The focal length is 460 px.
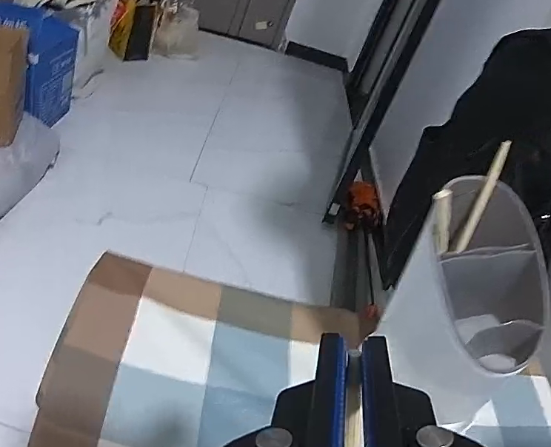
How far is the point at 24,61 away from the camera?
0.931 meters

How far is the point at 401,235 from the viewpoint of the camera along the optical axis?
68.7 centimetres

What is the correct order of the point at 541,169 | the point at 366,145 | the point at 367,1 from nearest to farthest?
the point at 541,169 → the point at 366,145 → the point at 367,1

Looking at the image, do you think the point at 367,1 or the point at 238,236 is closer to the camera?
the point at 238,236

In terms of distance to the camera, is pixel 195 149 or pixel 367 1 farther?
pixel 367 1

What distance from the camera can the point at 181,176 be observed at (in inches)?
48.18

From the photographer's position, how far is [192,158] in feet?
4.304

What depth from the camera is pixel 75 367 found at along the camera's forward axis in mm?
285

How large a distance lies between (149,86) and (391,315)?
151.5 cm

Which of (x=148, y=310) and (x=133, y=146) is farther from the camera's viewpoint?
(x=133, y=146)

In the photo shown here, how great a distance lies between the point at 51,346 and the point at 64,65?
0.805 metres

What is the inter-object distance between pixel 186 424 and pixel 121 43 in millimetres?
1748

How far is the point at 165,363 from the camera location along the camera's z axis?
31.3 cm

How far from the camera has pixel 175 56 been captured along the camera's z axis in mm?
1885

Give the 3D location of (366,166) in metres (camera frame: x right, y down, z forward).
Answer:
(0.293, -0.184, 1.449)

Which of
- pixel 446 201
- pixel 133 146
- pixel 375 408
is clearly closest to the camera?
pixel 375 408

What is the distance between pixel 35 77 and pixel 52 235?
42.9cm

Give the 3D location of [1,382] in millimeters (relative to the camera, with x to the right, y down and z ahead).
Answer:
(-472, 255, 637)

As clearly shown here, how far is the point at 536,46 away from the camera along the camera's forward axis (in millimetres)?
470

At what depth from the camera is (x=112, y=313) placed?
0.332 metres

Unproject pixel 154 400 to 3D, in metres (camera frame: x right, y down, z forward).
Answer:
(-0.086, 0.118, 0.287)

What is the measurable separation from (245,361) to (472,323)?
0.557 ft

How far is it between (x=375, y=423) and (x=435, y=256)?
19.2 cm
